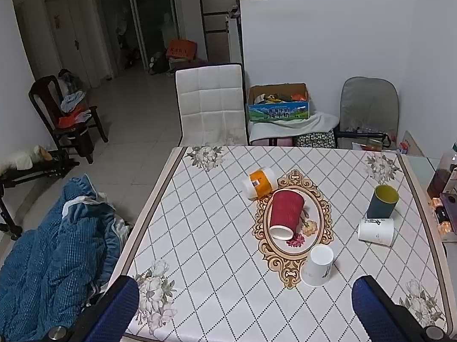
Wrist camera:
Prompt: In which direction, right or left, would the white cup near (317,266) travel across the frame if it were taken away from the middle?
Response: Right.

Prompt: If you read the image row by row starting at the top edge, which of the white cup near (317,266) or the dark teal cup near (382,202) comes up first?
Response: The dark teal cup.

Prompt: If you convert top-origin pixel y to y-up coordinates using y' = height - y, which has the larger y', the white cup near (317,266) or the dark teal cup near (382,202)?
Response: The dark teal cup.

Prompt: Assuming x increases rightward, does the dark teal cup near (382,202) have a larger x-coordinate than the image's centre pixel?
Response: Yes.

